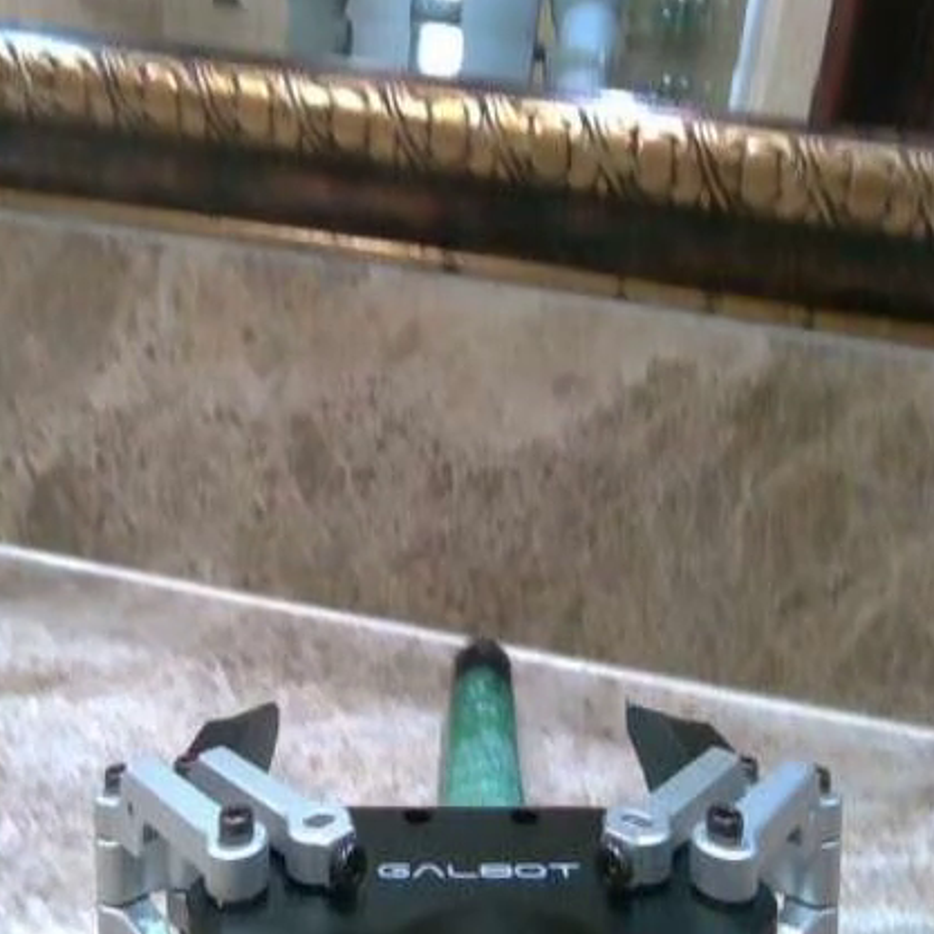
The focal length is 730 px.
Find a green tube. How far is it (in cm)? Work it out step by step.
Pixel: (478, 755)
Endpoints: (446, 723), (514, 723)
Size in pixels = 514 - 446 = 68 px
Real size ≈ 2.4 cm
Depth = focal length * real size / size in pixels = 730 * 2.4 / 68 = 25.8 cm
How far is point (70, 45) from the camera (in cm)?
30.2
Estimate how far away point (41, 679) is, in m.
0.28
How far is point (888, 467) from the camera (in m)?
0.30
